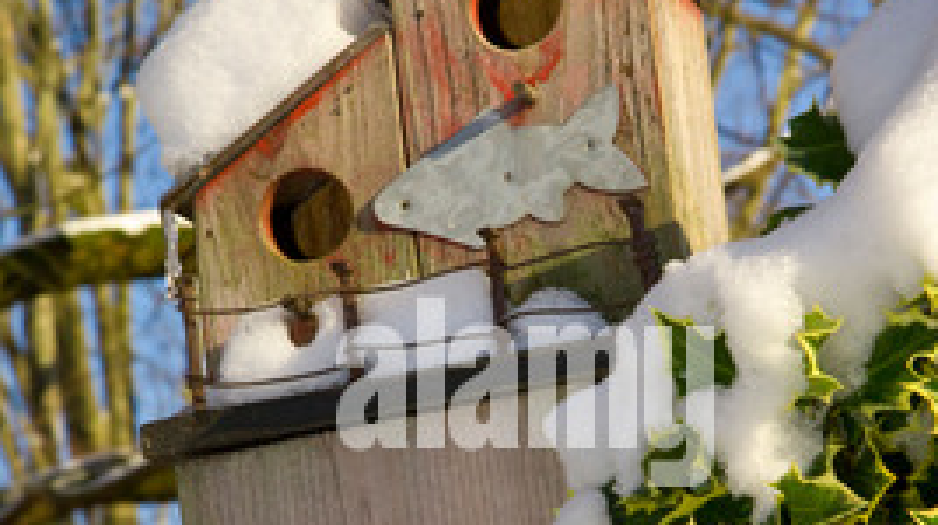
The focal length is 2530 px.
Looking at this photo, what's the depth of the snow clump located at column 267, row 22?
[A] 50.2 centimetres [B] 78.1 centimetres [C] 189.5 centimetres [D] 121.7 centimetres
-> [D]
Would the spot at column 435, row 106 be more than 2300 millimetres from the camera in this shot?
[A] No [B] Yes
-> [A]
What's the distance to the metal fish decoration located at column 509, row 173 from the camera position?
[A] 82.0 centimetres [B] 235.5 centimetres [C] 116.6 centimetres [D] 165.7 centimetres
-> [C]
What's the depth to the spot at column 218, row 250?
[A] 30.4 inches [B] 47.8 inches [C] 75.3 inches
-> [B]
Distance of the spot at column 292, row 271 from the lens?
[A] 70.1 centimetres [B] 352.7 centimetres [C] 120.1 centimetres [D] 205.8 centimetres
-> [C]
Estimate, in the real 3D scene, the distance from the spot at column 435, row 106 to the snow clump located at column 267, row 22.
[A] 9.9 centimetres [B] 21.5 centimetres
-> [A]
